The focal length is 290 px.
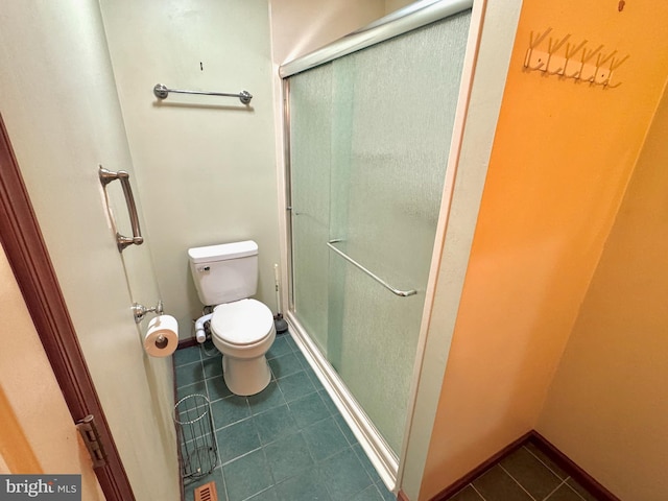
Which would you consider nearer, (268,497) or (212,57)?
(268,497)

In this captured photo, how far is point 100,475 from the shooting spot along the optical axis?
18.9 inches

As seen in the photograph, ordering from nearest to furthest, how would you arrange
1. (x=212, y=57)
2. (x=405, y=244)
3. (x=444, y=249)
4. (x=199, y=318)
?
1. (x=444, y=249)
2. (x=405, y=244)
3. (x=212, y=57)
4. (x=199, y=318)

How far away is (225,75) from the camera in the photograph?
1.62 m

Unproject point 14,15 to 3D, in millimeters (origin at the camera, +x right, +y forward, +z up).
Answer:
(-421, 386, 310)

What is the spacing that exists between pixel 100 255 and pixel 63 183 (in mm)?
189

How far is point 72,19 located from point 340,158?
0.95m

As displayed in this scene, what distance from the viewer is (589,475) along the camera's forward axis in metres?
1.27

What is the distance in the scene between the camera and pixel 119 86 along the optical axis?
1.44m

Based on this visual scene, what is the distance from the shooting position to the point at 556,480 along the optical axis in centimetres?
131

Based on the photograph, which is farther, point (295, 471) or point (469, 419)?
point (295, 471)

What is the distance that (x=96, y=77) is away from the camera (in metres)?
0.91

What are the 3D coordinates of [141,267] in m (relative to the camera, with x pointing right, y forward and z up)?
(-0.79, 1.21, -0.07)

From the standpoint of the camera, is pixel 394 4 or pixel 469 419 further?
pixel 394 4

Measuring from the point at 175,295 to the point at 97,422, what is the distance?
1.60 metres

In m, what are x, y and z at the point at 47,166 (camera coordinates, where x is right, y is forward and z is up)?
(-0.41, 0.42, 0.12)

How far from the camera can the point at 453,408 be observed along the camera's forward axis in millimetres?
1002

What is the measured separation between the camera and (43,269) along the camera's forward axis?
0.36 metres

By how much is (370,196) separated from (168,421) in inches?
48.7

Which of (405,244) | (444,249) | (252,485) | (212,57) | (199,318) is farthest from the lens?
(199,318)

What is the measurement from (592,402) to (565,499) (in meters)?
0.44

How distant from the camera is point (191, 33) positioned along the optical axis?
1.50m

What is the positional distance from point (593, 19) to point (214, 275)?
1.87 m
